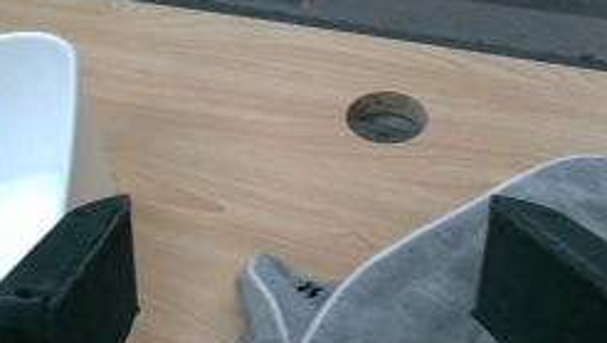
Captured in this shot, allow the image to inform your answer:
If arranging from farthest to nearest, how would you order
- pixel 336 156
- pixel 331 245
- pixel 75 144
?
pixel 336 156 > pixel 331 245 > pixel 75 144

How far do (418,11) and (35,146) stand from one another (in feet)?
4.60

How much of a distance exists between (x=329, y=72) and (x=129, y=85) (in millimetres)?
143

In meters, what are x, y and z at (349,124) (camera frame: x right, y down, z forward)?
(0.028, -0.029, 0.343)

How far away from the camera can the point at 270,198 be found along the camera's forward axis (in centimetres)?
29.7

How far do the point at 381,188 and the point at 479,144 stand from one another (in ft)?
0.22

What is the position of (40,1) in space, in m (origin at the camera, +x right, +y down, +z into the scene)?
(-0.240, -0.156, 0.477)

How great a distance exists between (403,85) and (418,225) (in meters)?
0.12

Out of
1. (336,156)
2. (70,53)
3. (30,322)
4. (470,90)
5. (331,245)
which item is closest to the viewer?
(30,322)

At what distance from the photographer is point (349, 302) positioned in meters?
0.17

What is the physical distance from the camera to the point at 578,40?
139.7 centimetres

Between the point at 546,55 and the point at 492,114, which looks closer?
the point at 492,114

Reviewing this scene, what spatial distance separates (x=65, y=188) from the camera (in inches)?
7.04

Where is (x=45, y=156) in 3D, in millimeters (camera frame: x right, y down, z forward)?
(-152, -9, 305)

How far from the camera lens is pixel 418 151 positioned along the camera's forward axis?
0.32 meters

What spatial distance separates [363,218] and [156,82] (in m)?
0.19

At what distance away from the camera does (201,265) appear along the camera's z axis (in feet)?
0.88

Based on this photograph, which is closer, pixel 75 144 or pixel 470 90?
pixel 75 144

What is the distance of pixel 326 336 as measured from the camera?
0.541 ft

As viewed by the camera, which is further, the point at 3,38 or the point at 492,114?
the point at 492,114

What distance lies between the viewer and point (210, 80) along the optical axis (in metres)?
0.38

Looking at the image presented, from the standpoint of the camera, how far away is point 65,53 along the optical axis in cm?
24.1

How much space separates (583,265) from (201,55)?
1.180 feet
